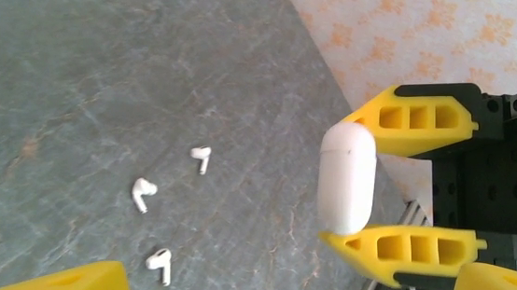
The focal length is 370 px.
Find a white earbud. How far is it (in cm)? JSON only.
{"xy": [160, 258], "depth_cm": 33.8}
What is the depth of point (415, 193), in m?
0.795
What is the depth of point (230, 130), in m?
0.480
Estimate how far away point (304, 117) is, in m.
0.615
